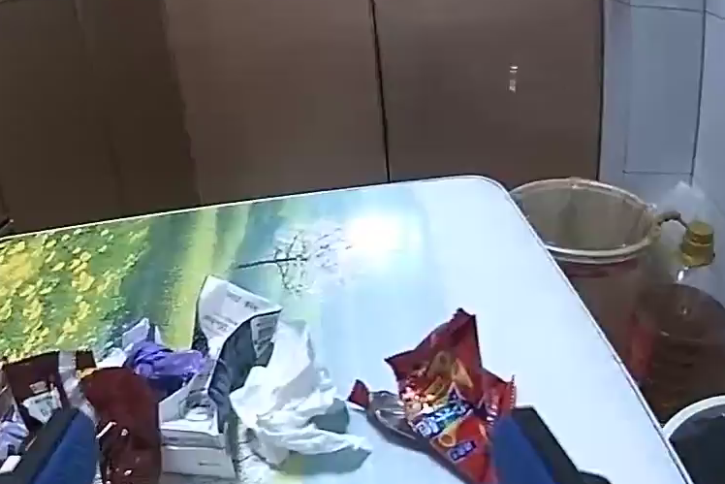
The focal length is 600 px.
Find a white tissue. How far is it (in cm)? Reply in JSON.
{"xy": [285, 392], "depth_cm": 30.6}
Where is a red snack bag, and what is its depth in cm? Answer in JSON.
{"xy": [452, 401], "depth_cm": 29.1}
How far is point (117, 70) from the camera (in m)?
1.05
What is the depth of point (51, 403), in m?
0.31
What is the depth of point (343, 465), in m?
0.30
